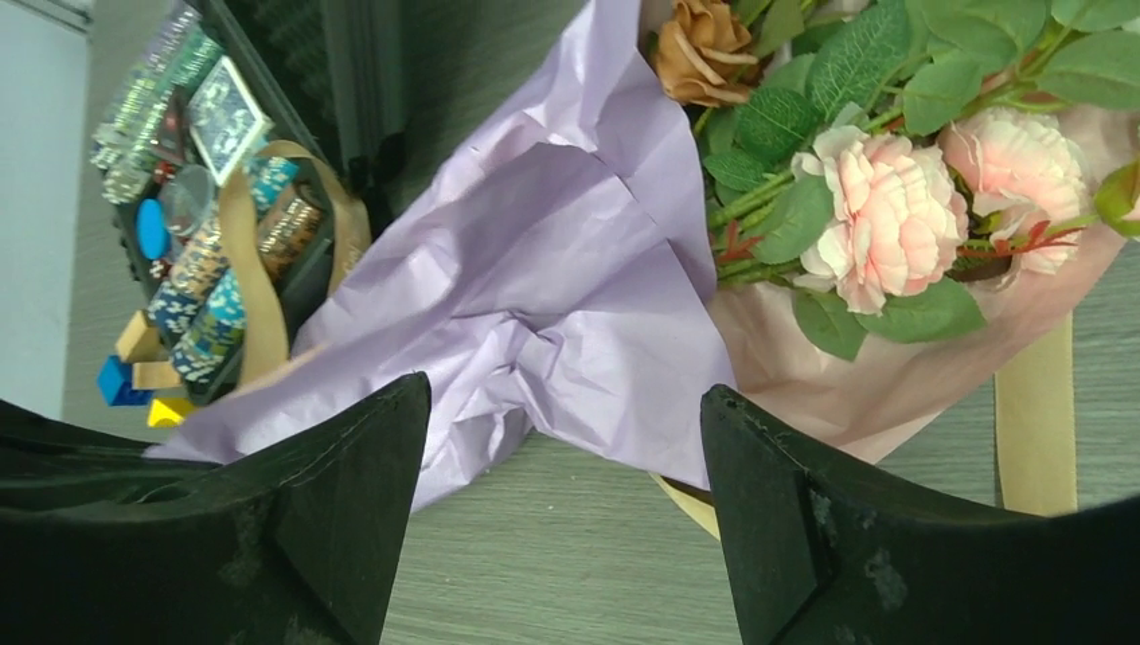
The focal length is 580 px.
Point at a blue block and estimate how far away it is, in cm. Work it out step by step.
Location: (120, 395)
Endpoints: (103, 366), (135, 404)
Apparent span = √((135 - 103)² + (404 - 366)²) = 50 px
Physical span ≈ 4.7 cm
Depth = focal length × physical span / apparent span = 580 × 4.7 / 50 = 54.5 cm
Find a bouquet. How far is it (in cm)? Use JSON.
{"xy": [809, 191], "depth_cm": 23.0}
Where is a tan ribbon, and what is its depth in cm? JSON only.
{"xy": [1034, 409], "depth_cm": 24.0}
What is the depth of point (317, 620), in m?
0.09
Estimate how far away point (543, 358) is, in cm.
26.5
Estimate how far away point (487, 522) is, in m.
0.36
